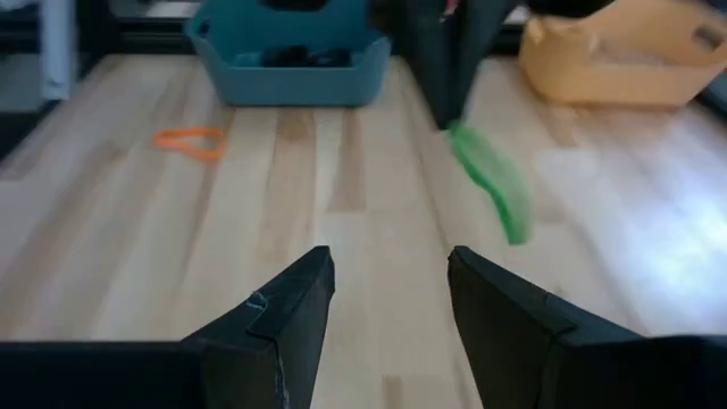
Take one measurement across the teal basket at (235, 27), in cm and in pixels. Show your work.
Real size: about 18.4 cm
Edges: (198, 53), (389, 53)
Apparent size = 389 - 198 = 191 px
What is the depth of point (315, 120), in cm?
38.6
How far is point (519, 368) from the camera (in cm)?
7.0
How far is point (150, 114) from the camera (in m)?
0.386
